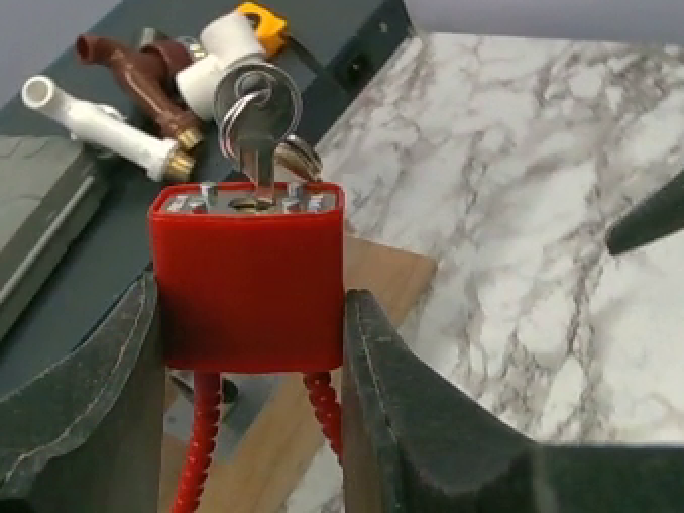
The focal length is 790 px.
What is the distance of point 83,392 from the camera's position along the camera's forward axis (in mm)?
93

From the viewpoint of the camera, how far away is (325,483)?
67.8cm

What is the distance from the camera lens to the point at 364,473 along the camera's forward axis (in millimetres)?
104

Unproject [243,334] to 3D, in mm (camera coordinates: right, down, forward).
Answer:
(-17, 13, 138)

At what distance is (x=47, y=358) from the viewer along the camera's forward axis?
426 mm

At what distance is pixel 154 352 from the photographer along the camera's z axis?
0.120 metres

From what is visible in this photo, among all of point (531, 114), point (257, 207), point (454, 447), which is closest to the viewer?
point (454, 447)

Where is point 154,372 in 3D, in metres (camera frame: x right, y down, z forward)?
(-0.029, 0.018, 0.121)

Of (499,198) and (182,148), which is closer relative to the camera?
(182,148)

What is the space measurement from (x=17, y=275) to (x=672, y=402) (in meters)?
0.478

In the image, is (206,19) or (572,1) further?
(572,1)

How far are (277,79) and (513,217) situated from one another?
69.1 cm

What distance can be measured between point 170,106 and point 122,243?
9.4 centimetres

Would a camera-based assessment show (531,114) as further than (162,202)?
Yes

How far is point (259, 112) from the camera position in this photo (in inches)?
5.13

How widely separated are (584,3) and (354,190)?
35.5cm

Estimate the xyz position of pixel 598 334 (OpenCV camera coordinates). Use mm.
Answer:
(213, 64, 676)

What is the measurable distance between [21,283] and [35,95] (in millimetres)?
111

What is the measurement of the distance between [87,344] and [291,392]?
2.093 feet

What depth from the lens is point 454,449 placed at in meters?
0.077

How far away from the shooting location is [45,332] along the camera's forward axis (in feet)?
1.438

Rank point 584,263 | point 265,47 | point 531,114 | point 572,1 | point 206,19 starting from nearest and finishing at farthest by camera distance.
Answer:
point 265,47 → point 206,19 → point 584,263 → point 531,114 → point 572,1

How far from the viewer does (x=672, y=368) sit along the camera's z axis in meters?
0.634
